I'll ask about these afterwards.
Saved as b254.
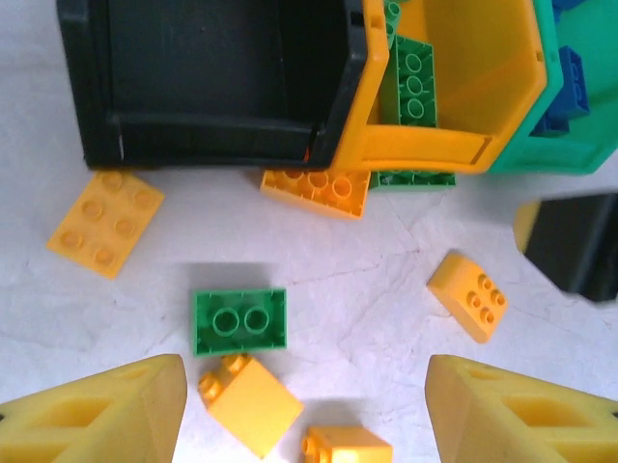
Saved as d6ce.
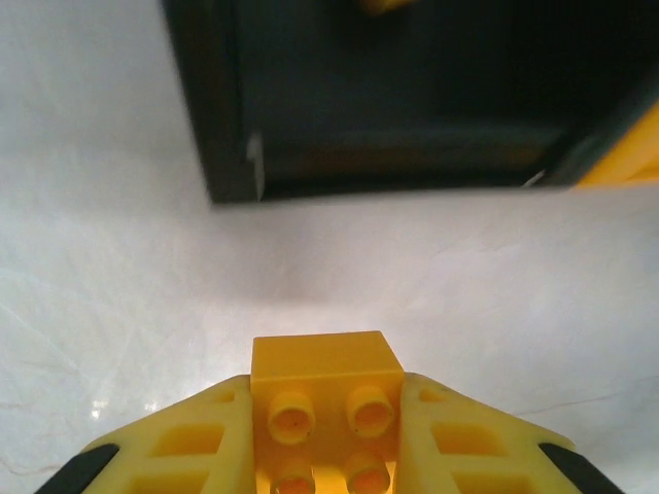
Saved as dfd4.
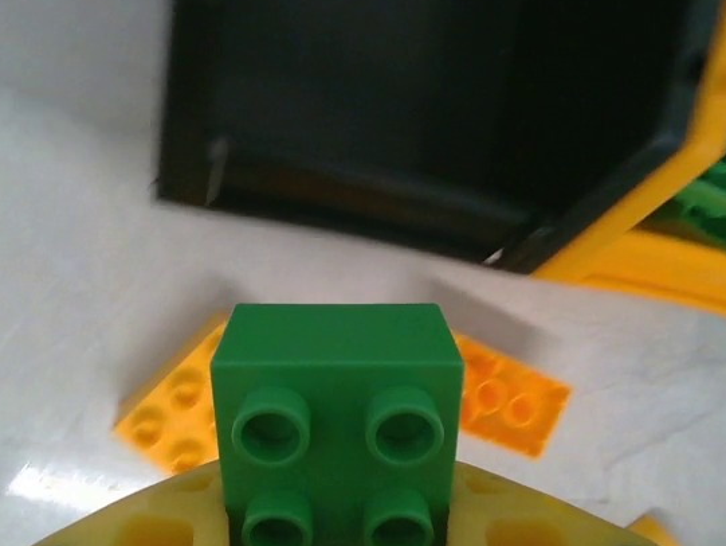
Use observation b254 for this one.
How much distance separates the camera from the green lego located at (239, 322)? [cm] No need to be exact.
20
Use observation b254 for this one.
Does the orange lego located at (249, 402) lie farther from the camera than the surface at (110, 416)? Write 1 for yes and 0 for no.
1
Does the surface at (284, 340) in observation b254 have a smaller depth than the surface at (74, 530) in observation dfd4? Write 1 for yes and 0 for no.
0
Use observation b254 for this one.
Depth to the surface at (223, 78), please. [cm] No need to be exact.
22
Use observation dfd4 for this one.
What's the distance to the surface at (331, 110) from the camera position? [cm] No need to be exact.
18
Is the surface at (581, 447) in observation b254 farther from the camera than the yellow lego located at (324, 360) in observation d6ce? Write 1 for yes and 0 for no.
0
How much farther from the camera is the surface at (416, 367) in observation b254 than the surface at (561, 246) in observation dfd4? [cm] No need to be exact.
9
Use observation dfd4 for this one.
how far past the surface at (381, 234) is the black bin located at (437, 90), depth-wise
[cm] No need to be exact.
3
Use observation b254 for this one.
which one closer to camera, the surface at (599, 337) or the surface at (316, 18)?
surface at (316, 18)
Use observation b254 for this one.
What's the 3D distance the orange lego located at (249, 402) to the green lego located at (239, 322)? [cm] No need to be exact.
4
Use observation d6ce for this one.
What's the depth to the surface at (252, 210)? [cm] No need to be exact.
15
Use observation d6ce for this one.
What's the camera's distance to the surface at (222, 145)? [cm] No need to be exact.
10
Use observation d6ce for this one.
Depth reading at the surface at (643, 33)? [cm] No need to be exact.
10
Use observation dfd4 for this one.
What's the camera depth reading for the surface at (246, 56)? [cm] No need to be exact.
17
